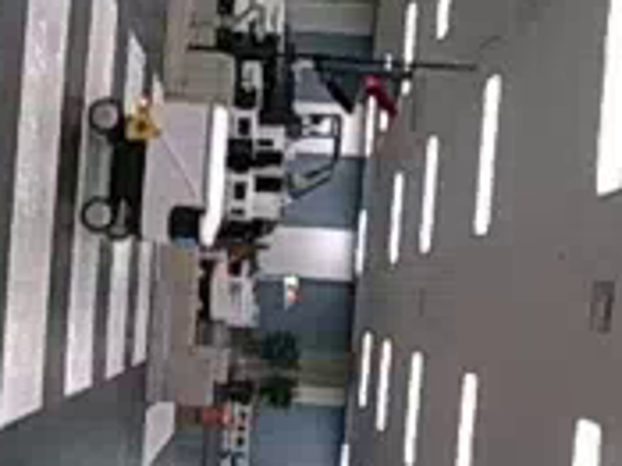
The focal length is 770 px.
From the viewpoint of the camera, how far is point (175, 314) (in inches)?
279.56

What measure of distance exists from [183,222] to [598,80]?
2352mm

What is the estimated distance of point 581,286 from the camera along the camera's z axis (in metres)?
4.376

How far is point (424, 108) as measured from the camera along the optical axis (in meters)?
9.677

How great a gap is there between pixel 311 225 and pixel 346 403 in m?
3.278

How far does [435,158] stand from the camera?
873.4 centimetres

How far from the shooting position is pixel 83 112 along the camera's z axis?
3.915 meters

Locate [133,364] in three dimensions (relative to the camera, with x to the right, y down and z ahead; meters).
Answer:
(-1.356, 1.000, 5.699)

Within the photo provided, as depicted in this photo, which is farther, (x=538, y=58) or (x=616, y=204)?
(x=538, y=58)

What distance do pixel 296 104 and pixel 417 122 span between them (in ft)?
9.434

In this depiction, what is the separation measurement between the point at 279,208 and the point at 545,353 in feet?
18.911

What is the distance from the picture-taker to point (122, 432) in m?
5.413

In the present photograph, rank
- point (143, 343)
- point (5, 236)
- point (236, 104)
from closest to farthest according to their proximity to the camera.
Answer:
point (5, 236), point (143, 343), point (236, 104)

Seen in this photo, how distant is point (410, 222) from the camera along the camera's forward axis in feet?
32.076

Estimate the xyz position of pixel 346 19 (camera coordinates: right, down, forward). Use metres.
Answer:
(0.529, -3.565, 13.608)

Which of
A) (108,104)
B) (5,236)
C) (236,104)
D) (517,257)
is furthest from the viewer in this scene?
(236,104)

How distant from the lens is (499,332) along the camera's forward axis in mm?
5753

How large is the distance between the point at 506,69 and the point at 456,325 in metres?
2.202

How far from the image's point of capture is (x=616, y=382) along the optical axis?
3.818 m

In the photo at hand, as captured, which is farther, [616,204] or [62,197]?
[616,204]

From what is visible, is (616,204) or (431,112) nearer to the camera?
(616,204)

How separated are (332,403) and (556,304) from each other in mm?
9764

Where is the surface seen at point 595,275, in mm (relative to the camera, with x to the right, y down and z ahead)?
(1442, 233, 4217)
